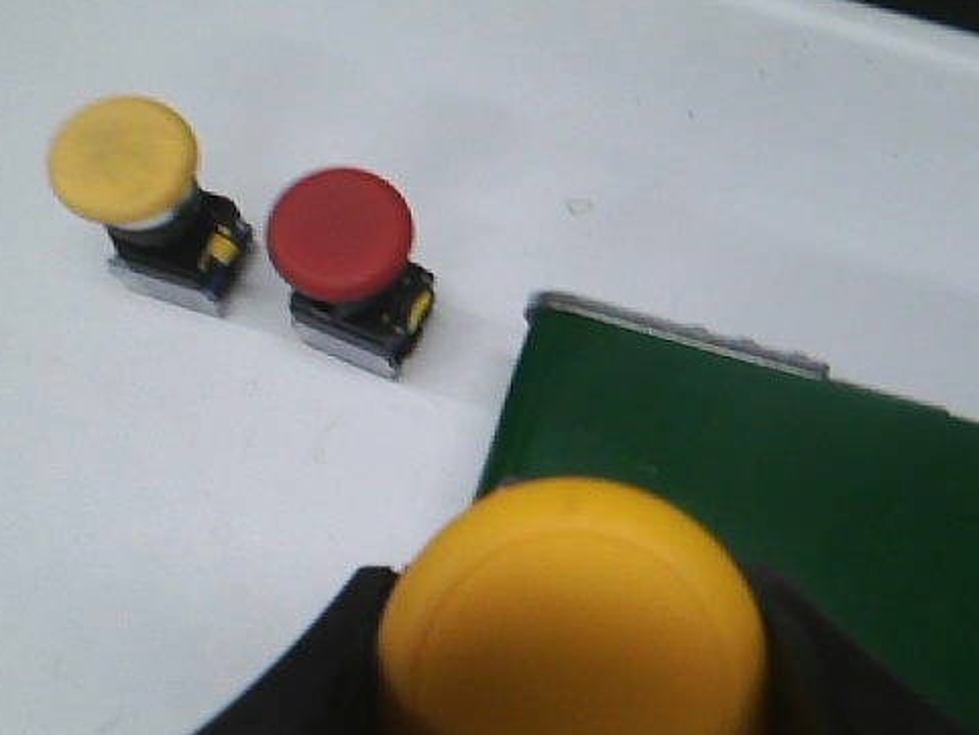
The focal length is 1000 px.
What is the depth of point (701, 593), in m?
0.10
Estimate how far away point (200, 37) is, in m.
0.36
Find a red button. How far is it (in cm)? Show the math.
Position in the image: (340, 229)
Edge pixels: (267, 236), (412, 236)
Size in the image = 412 - 267 = 145 px
True size ≈ 3.7 cm
Depth = focal length * true size / size in the image = 1000 * 3.7 / 145 = 25.5 cm
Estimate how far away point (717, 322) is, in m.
0.34
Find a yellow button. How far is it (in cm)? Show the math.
Position in the image: (123, 157)
Edge pixels: (49, 160), (196, 160)
Size in the image = 196 - 49 = 147 px
True size ≈ 3.7 cm
Depth = focal length * true size / size in the image = 1000 * 3.7 / 147 = 25.2 cm
